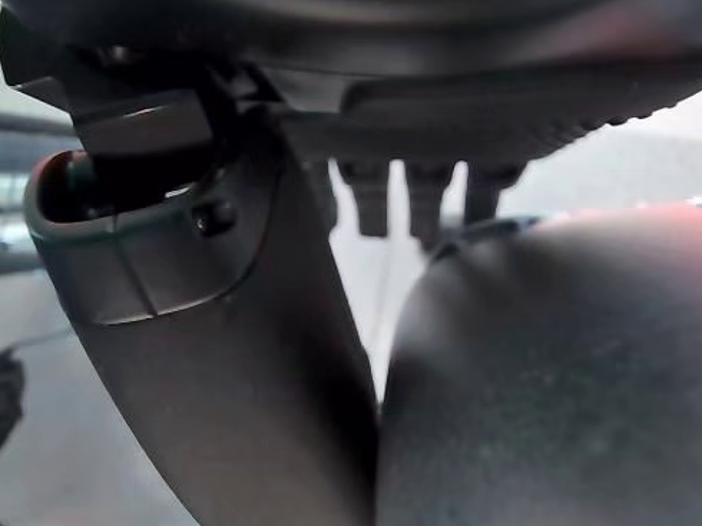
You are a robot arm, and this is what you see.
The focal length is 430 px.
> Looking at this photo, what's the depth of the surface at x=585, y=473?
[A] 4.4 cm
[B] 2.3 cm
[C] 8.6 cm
[A] 4.4 cm
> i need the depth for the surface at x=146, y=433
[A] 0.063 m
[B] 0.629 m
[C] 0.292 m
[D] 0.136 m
[A] 0.063 m
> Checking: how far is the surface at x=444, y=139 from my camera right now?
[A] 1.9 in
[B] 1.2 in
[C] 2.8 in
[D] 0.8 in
[C] 2.8 in
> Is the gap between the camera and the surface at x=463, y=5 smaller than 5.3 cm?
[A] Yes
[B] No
[A] Yes
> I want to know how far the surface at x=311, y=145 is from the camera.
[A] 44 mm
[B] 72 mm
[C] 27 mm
[B] 72 mm
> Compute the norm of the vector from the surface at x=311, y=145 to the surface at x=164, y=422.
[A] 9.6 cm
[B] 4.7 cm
[B] 4.7 cm
